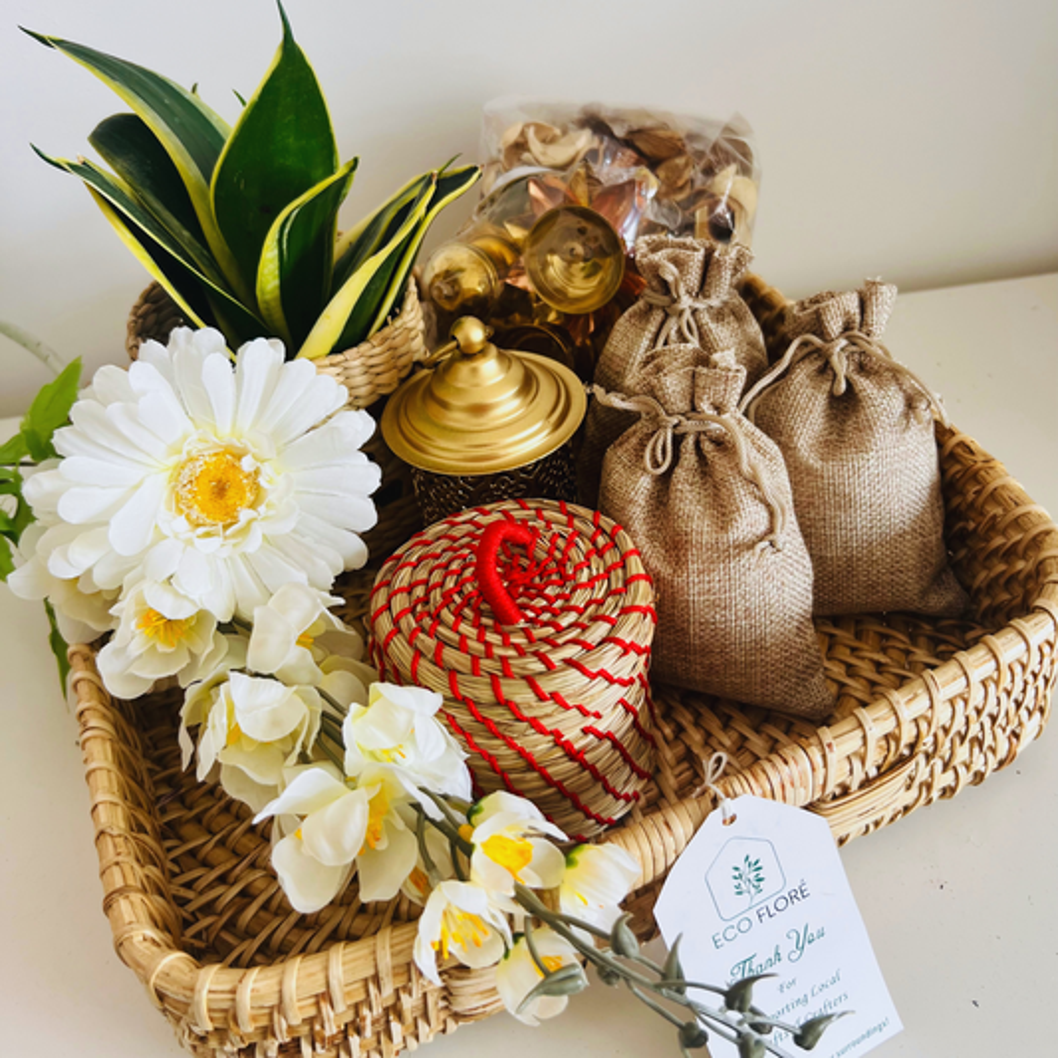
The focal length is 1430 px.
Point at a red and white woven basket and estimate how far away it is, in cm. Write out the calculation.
Location: (530, 652)
Edges: (451, 517), (622, 814)
Span in pixels = √((622 − 451)² + (814 − 517)²) = 343 px
Real span ≈ 11.3 cm
Depth = focal length × real span ÷ span in pixels = 1430 × 11.3 ÷ 343 = 47.1 cm
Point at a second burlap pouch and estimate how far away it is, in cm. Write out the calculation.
Location: (715, 536)
Edges: (660, 362), (771, 707)
Span in pixels = √((771 − 660)² + (707 − 362)²) = 362 px
Real span ≈ 13.0 cm
Depth = focal length × real span ÷ span in pixels = 1430 × 13.0 ÷ 362 = 51.4 cm
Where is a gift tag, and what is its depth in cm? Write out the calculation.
Location: (777, 925)
Edges: (703, 824), (868, 1049)
Span in pixels = √((868 − 703)² + (1049 − 824)²) = 279 px
Real span ≈ 8.7 cm
Depth = focal length × real span ÷ span in pixels = 1430 × 8.7 ÷ 279 = 44.6 cm
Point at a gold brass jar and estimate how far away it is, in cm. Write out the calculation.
Location: (485, 425)
Edges: (382, 429), (582, 419)
Span in pixels = √((582 − 382)² + (429 − 419)²) = 200 px
Real span ≈ 7.3 cm
Depth = focal length × real span ÷ span in pixels = 1430 × 7.3 ÷ 200 = 52.2 cm
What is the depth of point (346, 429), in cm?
46.1
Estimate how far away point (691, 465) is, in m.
0.51
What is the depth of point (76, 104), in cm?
63.1
